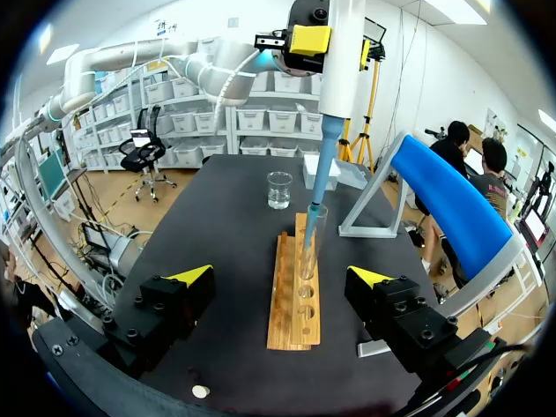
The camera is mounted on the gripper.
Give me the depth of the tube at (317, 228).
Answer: 0.185 m
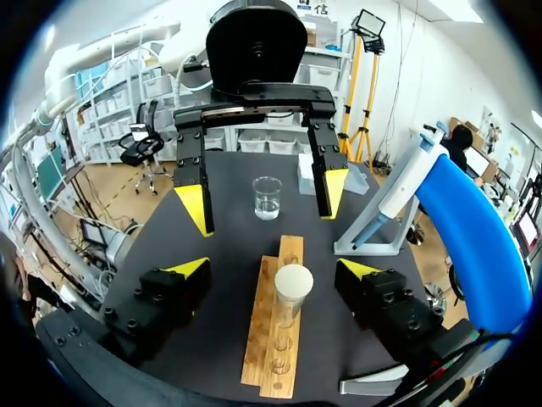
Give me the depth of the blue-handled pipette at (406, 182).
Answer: 0.174 m
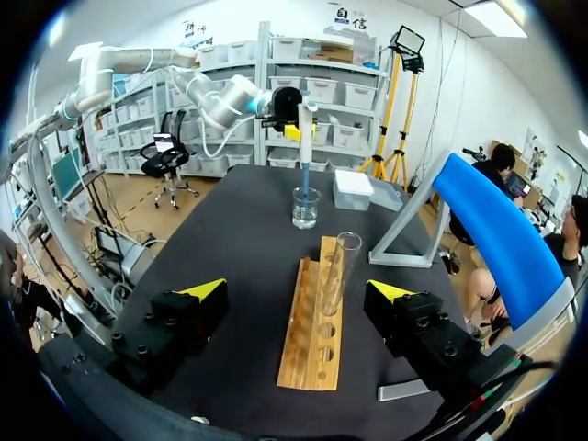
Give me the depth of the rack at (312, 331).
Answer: 0.194 m
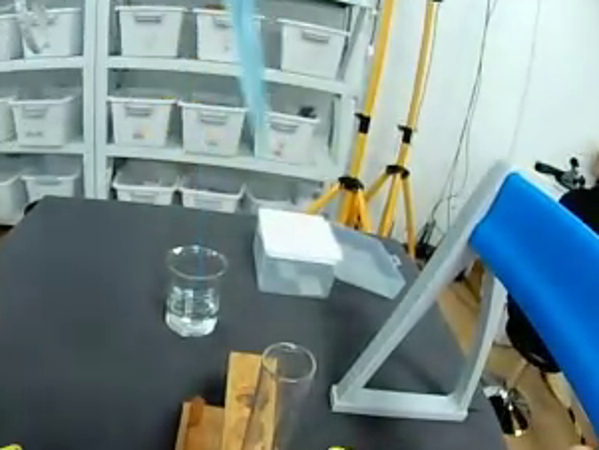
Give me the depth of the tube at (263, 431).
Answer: 0.160 m
